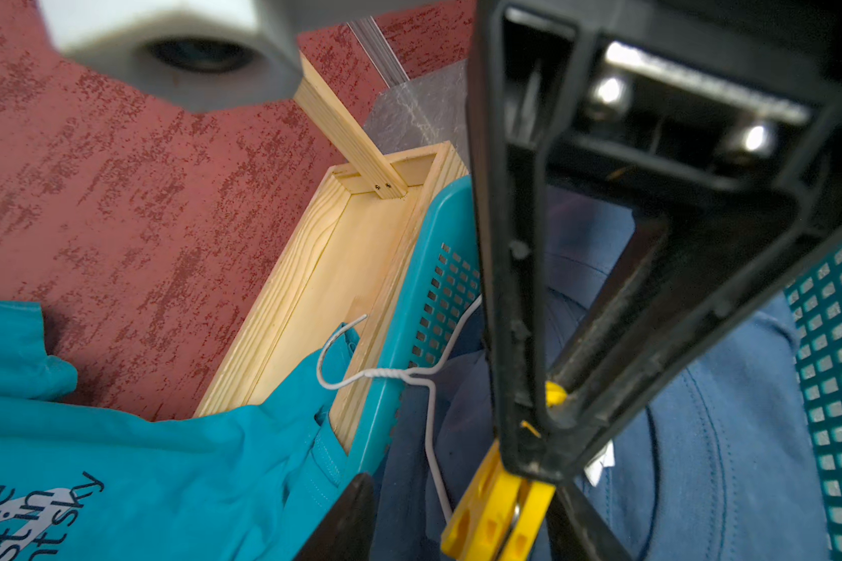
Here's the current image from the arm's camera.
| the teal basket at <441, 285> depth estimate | 0.278 m |
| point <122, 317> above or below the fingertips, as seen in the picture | above |
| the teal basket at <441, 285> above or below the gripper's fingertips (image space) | above |
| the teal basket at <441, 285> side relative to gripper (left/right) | left |
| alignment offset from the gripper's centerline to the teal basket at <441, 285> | 0.015 m to the left / 0.031 m down |
